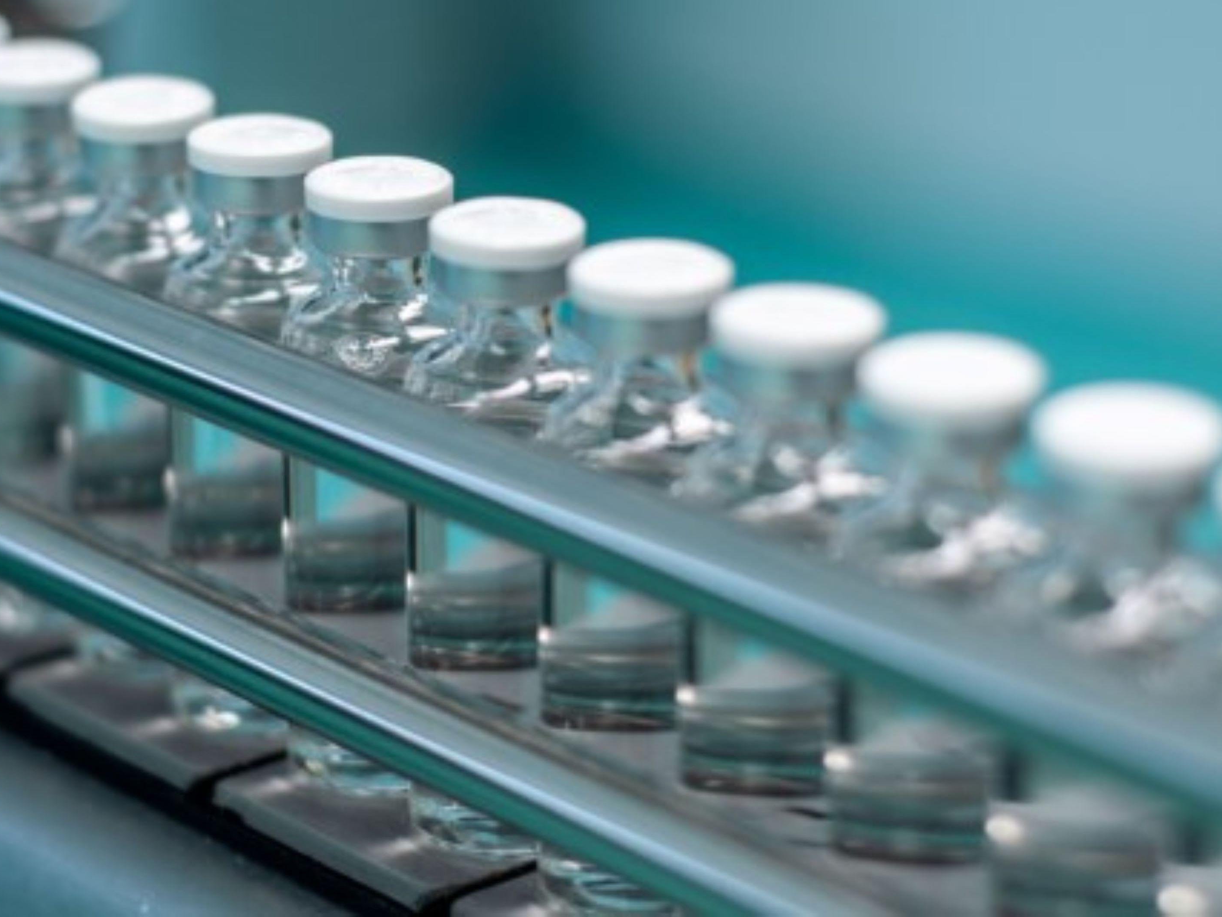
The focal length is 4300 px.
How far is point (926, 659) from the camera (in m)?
0.311
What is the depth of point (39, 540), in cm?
39.7
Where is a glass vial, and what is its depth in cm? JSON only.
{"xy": [656, 449], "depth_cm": 36.0}
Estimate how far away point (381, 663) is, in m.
0.370
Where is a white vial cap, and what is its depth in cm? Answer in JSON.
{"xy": [1132, 436], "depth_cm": 31.7}
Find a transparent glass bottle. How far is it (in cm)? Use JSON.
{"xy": [515, 401], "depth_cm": 37.2}
